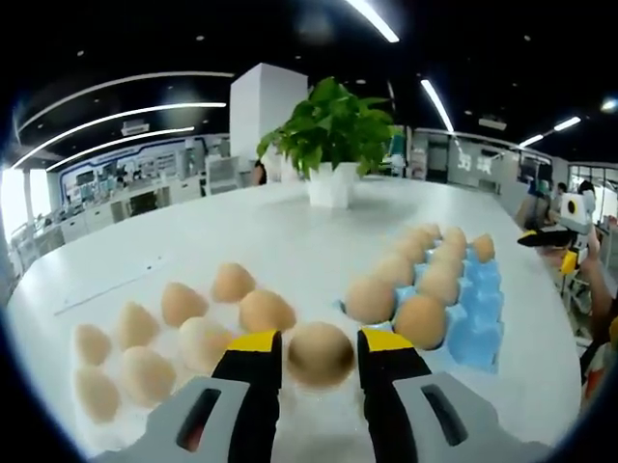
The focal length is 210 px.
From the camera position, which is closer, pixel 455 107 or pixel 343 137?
pixel 343 137

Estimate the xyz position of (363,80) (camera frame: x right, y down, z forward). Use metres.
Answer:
(0.978, -3.169, 3.244)

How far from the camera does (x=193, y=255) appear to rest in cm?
30.6

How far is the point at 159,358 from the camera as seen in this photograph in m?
0.080

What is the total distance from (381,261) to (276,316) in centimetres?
11.2

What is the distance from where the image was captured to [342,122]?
421 millimetres

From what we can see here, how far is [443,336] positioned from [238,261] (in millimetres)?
273

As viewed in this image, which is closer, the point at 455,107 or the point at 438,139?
the point at 455,107

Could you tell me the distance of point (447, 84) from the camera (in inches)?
98.73

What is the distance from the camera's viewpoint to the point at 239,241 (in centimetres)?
35.7

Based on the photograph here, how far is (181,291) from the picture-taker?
5.30 inches

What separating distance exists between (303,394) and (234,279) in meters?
0.112

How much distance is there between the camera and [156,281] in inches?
8.89

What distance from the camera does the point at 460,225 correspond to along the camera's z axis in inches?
17.17

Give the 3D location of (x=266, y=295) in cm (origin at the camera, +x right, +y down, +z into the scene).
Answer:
(-3.6, 4.3, 13.9)

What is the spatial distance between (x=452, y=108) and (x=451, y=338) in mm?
5593

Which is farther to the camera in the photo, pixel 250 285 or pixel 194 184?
pixel 194 184

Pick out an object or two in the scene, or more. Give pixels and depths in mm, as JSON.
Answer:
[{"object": "blue egg tray", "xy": [475, 318], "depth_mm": 128}, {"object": "worktop", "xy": [280, 241], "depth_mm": 358}]
